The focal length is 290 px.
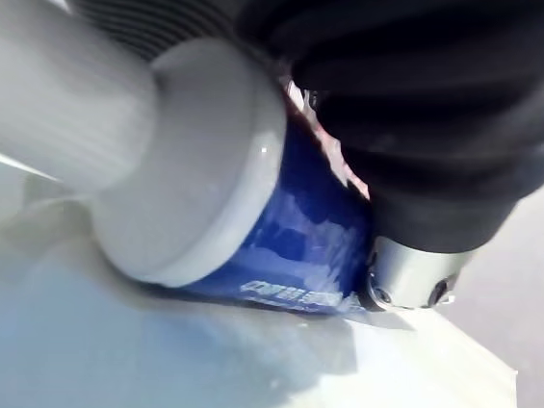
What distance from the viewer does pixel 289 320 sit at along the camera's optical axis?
14.8 centimetres

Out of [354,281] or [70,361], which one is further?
[354,281]

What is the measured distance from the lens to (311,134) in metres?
0.093

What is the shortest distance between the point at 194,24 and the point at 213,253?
0.064 meters

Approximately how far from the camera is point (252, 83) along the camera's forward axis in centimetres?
7.2

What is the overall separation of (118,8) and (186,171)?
0.056 metres

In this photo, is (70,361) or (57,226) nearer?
(70,361)

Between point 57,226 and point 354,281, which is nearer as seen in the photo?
point 57,226

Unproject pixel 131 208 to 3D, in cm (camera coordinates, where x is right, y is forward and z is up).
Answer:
(-3.7, 7.6, -0.1)

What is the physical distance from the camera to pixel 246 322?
128 millimetres

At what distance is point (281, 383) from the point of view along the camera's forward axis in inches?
4.55

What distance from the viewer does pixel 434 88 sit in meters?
0.062

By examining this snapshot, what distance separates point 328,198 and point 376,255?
1.96 inches

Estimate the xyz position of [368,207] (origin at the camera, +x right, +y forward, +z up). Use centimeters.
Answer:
(4.1, 12.5, -0.1)

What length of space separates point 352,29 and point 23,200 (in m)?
0.125

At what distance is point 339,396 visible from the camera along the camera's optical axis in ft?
0.443

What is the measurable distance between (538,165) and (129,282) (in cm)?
13.0

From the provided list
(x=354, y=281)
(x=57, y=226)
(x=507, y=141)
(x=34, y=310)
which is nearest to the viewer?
(x=507, y=141)

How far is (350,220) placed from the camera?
11.6 centimetres

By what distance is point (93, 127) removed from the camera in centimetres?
6.3

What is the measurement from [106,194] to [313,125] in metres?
0.065

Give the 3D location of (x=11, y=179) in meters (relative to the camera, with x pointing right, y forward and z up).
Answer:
(-0.101, 0.112, 0.009)

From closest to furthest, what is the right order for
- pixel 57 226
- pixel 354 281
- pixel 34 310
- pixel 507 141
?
pixel 507 141, pixel 34 310, pixel 57 226, pixel 354 281
